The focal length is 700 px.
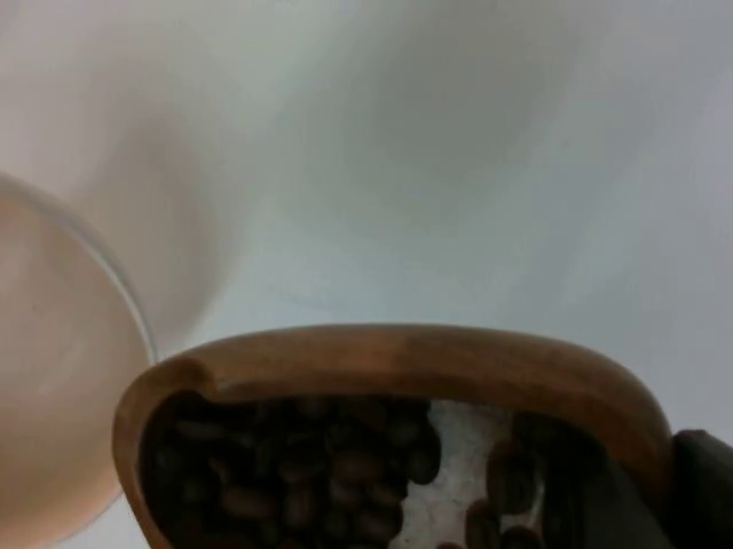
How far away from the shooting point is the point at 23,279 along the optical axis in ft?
1.037

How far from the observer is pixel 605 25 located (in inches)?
12.11

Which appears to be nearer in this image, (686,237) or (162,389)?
(162,389)

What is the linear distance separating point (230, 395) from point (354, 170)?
0.209m

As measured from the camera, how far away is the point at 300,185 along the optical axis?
31.4cm

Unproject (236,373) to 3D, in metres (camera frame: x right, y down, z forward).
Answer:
(-0.021, 0.013, 0.117)

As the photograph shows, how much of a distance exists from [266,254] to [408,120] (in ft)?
0.287

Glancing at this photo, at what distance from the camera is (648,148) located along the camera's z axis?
1.033 ft

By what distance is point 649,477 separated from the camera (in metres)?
0.110

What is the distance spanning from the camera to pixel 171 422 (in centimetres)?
12.8

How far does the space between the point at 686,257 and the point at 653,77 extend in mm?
83

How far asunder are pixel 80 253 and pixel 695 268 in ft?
0.916

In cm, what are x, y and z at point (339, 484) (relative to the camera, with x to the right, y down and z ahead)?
(-0.5, 3.6, 13.2)

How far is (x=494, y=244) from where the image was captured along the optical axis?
319mm

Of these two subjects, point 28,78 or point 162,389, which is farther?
point 28,78

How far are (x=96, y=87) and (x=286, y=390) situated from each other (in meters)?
0.239

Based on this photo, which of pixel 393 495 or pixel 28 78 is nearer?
pixel 393 495

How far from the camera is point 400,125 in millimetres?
311

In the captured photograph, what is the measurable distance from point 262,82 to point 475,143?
98 millimetres

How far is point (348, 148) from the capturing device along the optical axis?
312mm

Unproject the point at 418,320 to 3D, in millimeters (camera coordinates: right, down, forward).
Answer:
(25, 12, 324)
